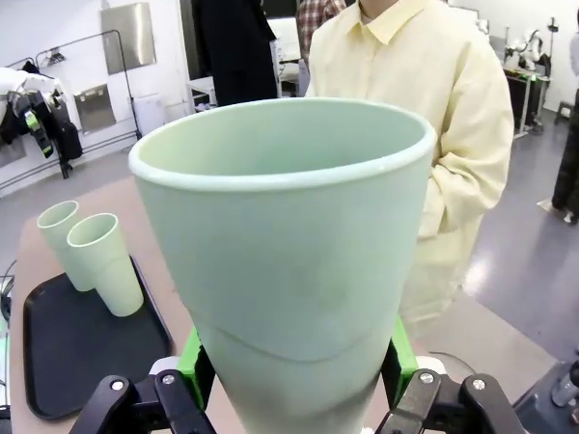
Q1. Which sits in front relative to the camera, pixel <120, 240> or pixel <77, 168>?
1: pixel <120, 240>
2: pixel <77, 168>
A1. 1

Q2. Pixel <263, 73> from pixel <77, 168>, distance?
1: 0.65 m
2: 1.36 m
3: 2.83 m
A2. 3

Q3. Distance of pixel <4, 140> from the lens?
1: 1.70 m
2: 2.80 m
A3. 2

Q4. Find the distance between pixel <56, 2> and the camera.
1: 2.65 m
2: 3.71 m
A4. 1

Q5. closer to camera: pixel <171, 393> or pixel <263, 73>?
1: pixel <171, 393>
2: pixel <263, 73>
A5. 1

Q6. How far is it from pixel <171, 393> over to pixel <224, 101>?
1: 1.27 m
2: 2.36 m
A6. 2

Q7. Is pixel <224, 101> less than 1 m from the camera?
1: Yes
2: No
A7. 2

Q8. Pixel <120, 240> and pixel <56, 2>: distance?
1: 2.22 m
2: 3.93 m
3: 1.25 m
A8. 2

